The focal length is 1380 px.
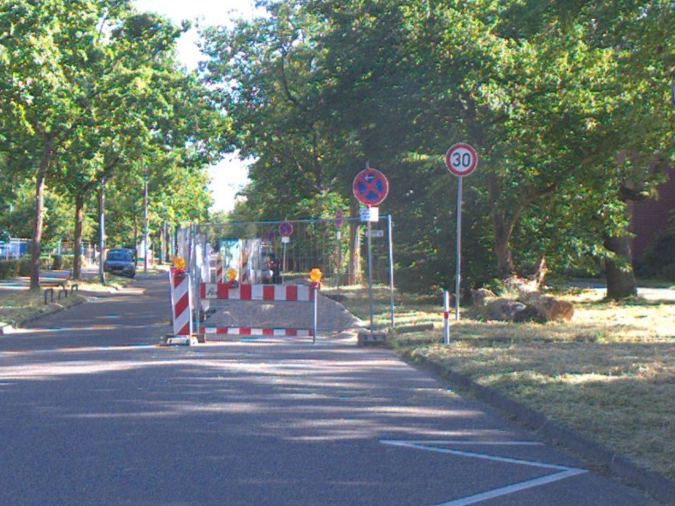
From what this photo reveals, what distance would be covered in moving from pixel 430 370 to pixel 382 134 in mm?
15655

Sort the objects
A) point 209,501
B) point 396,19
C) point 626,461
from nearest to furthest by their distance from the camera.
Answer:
point 209,501 → point 626,461 → point 396,19

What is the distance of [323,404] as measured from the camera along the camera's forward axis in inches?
558

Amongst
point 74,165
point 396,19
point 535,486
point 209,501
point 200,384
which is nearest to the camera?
point 209,501

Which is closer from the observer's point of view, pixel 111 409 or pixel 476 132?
pixel 111 409

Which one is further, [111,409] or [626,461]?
[111,409]

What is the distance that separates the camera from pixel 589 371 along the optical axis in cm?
1572

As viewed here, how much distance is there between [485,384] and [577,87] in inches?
650

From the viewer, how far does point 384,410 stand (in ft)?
45.5

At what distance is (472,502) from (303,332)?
1553 cm

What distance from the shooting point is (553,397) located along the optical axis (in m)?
13.5

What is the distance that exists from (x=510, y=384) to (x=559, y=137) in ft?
64.5

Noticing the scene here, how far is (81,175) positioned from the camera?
5826cm

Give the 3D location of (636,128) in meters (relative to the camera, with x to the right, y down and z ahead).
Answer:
(5.81, -2.33, 27.70)

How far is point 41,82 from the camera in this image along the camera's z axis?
30.6 meters

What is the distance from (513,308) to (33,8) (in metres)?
11.9

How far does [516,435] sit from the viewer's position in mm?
12042

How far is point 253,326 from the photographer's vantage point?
94.1 ft

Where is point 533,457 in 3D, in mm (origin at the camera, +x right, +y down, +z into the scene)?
(1488, 1491, 10744)

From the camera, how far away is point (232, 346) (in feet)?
76.7

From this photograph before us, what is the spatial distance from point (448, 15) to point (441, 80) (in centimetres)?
154

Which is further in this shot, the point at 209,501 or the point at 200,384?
the point at 200,384

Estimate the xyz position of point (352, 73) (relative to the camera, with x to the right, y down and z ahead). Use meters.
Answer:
(0.33, -3.95, 32.07)
